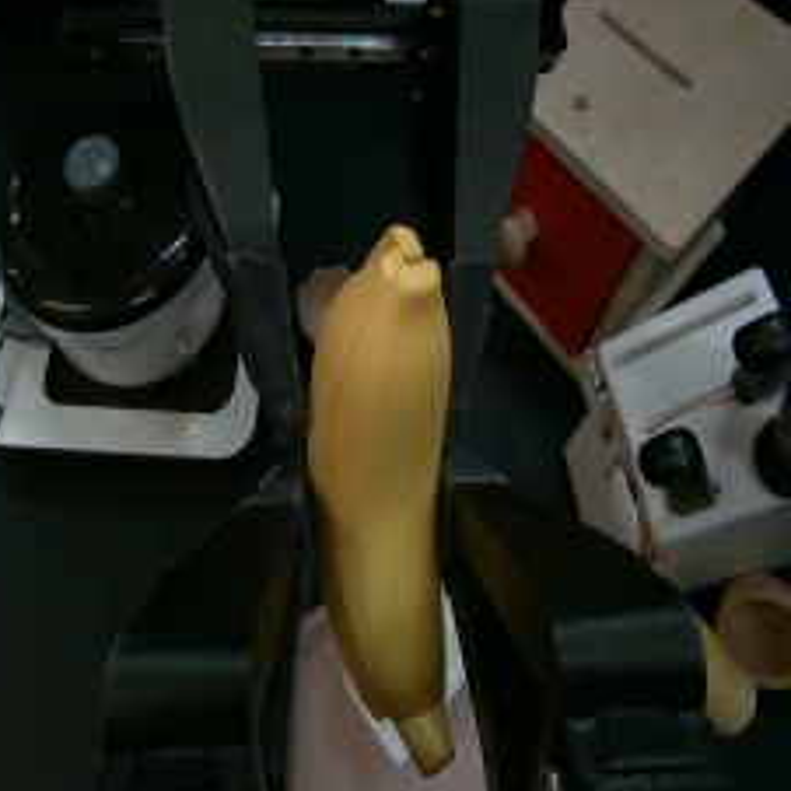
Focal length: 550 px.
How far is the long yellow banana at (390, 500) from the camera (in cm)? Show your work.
True span: about 2.5 cm
Edges: (316, 500), (432, 500)
Span in pixels = 432 - 316 = 116 px
Depth = focal length * true span / span in pixels = 550 * 2.5 / 116 = 11.9 cm
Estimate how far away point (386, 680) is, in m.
0.120
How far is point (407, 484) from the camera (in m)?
0.113
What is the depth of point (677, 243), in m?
0.247
